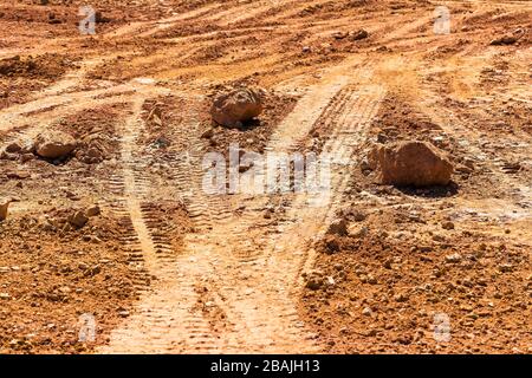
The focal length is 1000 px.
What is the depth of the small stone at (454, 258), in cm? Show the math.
Edge pixels: (445, 260), (461, 256)
Real size ≈ 15.4 cm
Size in pixels = sqrt((461 - 445)^2 + (260 - 256)^2) = 16 px
Depth = focal length * real size / size in pixels = 1000 * 15.4 / 16 = 962.5 cm
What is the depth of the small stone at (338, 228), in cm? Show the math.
Edge pixels: (326, 232), (347, 232)
Real size ≈ 21.1 cm
Size in pixels = 347 - 326 = 21 px
Depth = focal length * real size / size in pixels = 1000 * 21.1 / 21 = 1004.8 cm
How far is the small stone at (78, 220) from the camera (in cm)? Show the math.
Edge pixels: (71, 225), (85, 213)
Real size ≈ 19.4 cm
Size in pixels = sqrt((85 - 71)^2 + (225 - 213)^2) = 18 px
Depth = focal length * real size / size in pixels = 1000 * 19.4 / 18 = 1077.8 cm
